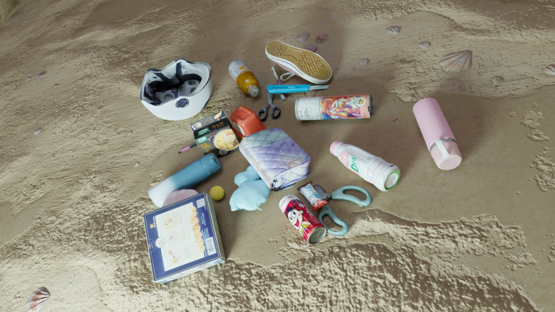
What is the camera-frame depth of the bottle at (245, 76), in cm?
137.2
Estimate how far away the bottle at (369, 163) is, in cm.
100.0
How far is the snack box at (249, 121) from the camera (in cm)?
121.8
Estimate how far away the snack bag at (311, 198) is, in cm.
98.9
